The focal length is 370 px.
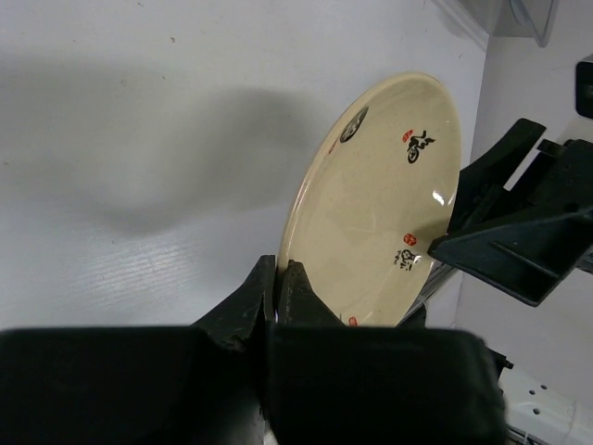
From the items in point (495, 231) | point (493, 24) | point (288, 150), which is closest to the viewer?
point (495, 231)

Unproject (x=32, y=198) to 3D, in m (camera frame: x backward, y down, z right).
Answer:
(-0.175, -0.013, -0.128)

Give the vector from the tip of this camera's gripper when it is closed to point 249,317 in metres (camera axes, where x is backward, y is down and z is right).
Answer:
(0.065, 0.005, -0.005)

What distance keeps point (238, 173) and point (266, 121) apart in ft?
0.15

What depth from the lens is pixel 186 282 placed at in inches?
10.02

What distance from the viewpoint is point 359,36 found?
0.34 meters

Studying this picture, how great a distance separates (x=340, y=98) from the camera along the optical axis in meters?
0.34

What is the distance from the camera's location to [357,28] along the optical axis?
1.116 feet

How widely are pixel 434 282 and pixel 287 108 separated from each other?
490 millimetres

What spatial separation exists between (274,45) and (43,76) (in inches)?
6.20

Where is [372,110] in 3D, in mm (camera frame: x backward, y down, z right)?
(-163, -52, 34)

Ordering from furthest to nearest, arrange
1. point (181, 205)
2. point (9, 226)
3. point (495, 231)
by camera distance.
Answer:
point (181, 205) > point (495, 231) > point (9, 226)

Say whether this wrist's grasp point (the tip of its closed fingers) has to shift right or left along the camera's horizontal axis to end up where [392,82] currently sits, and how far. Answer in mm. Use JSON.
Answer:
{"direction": "right", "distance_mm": 46}

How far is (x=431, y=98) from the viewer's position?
18.0 centimetres

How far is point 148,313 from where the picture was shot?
23.7 centimetres

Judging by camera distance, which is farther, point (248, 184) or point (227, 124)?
point (248, 184)

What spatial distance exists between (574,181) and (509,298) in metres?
0.58

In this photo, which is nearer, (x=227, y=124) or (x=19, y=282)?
(x=19, y=282)

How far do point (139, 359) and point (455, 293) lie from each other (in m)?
0.82

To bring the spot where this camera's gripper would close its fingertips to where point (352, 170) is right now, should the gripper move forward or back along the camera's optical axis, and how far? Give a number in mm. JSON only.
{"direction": "forward", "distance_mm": 26}

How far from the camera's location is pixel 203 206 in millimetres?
251

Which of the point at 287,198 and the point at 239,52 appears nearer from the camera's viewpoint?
the point at 239,52

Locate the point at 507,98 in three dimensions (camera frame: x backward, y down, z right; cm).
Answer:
(-64.7, -22.9, 37.9)

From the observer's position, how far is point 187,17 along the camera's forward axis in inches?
8.46

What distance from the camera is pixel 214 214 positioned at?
10.26 inches

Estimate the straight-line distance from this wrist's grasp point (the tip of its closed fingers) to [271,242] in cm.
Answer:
16.3

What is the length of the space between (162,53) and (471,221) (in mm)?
242
